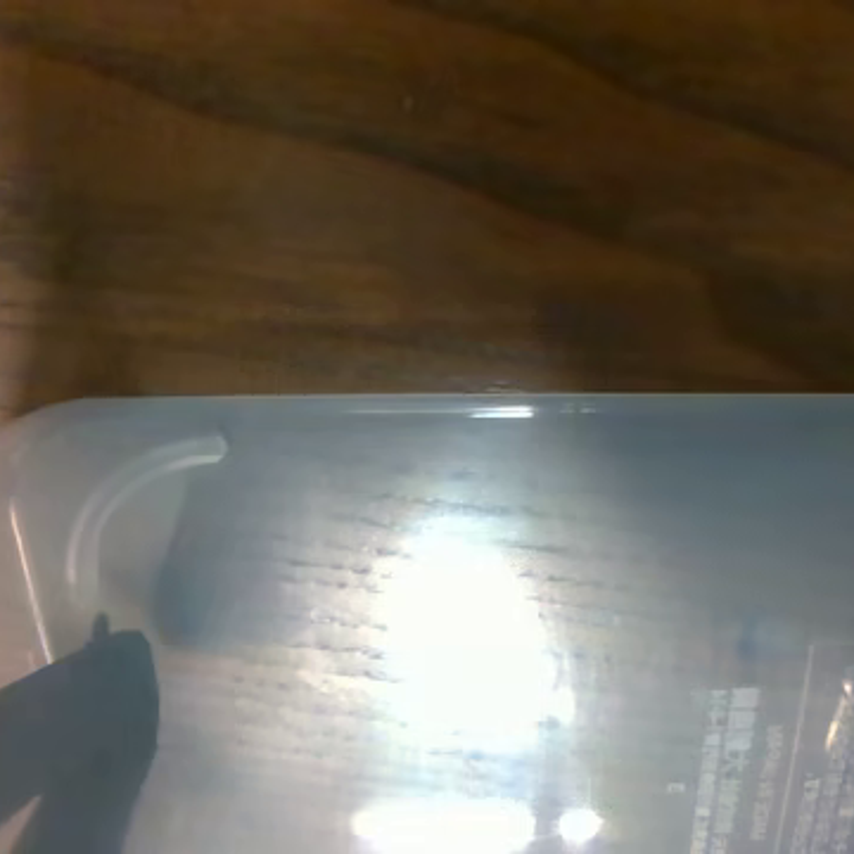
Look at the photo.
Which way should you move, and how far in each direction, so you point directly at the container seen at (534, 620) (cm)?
right by 0.1 cm, up by 0.5 cm
